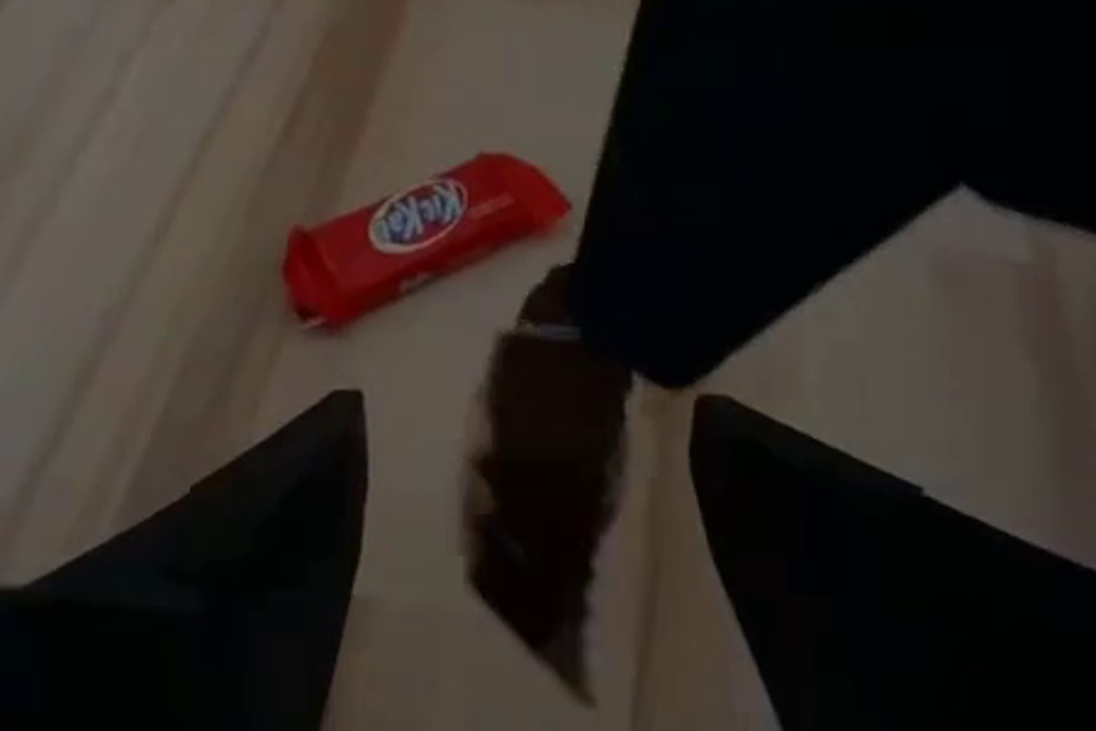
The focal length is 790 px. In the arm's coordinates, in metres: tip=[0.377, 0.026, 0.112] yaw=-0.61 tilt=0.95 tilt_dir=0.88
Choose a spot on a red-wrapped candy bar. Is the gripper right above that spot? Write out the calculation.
Red-wrapped candy bar: pixel (356, 259)
Going straight down, the gripper lands at: (541, 437)
Offset right in the image ≈ -0.034 m
Offset up in the image ≈ 0.097 m
Image right, in the arm's axes = (cos(yaw), sin(yaw)) = (cos(-0.61), sin(-0.61)) = (0.820, -0.573)
Image up, in the arm's axes = (-sin(yaw), cos(yaw)) = (0.573, 0.820)
Move = offset right × image right + offset up × image up = -0.034 × (0.820, -0.573) + 0.097 × (0.573, 0.820) = (0.028, 0.099) m
Goal = tip + move = (0.377, 0.026) + (0.028, 0.099) = (0.405, 0.125) m
Distance to move = √(0.028² + 0.099²) = 0.103 m
Lined up (within 0.02 m)? 0.103 ≥ 0.02, so no
